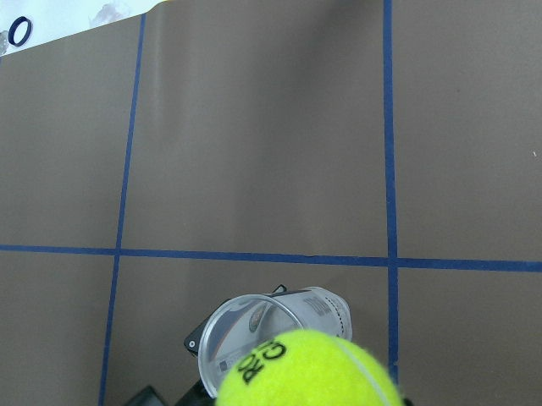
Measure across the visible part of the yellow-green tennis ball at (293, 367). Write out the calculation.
Actual span ≈ 5.1 cm
Endpoints: (233, 367), (382, 367)
Apparent span = 382 − 233 = 149 px
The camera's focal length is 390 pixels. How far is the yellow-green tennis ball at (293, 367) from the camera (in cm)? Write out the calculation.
Depth = focal length × actual span ÷ apparent span = 390 × 5.1 ÷ 149 = 13.3 cm
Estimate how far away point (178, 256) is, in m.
0.55
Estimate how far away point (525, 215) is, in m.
0.38
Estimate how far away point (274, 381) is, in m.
0.12
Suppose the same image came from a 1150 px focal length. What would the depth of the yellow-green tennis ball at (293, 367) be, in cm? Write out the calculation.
Depth = focal length × actual span ÷ apparent span = 1150 × 5.1 ÷ 149 = 39.4 cm
